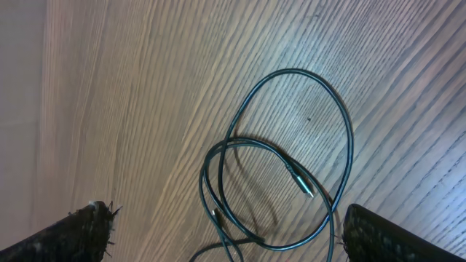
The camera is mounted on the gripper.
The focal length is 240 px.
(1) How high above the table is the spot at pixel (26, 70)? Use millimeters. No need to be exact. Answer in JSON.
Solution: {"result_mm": 22}
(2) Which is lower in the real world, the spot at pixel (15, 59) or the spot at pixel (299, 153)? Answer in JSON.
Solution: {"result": "spot at pixel (299, 153)"}
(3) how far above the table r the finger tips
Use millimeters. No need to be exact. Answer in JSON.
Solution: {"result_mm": 169}
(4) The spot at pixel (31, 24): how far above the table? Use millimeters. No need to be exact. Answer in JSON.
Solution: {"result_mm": 17}
